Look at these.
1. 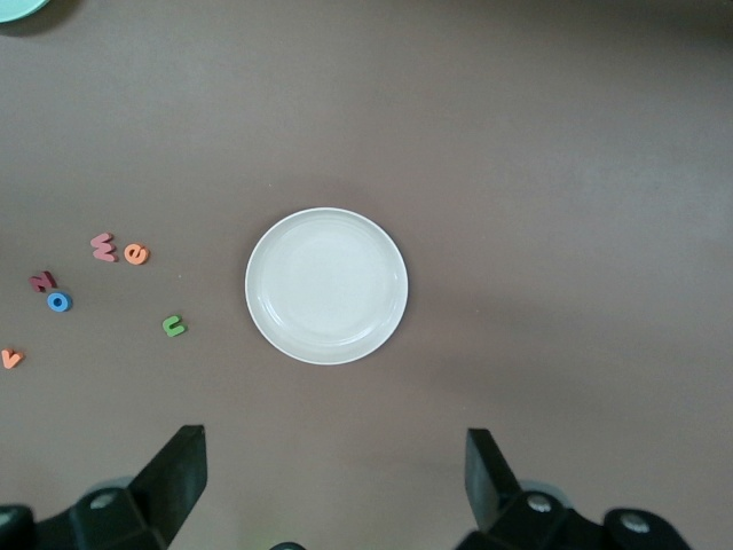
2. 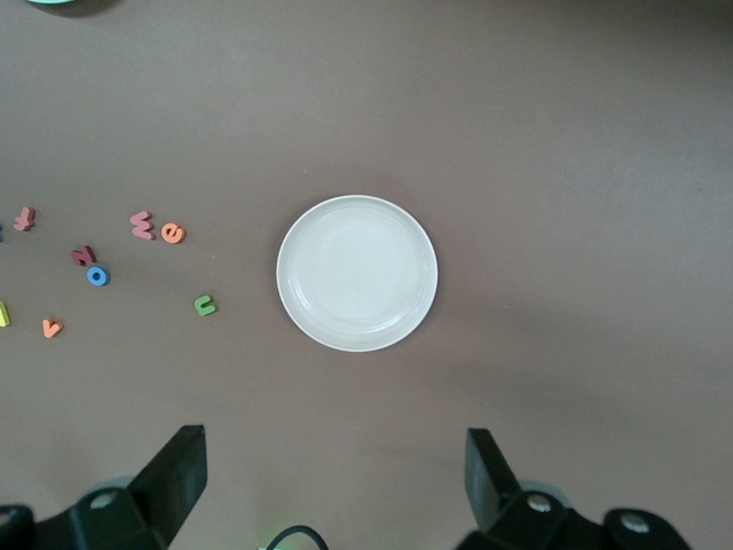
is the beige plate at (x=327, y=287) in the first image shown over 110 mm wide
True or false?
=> true
